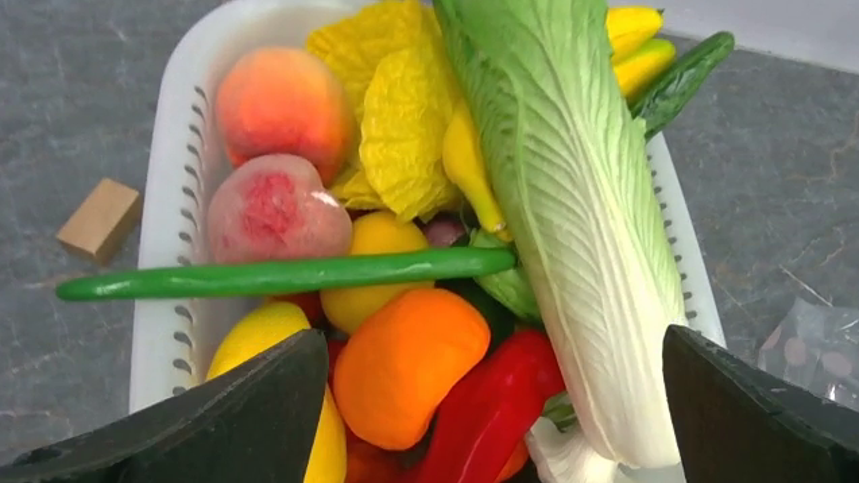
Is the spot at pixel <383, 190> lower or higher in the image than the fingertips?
higher
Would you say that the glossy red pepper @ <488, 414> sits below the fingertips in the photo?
yes
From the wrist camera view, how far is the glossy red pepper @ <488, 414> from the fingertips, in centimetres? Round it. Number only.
16
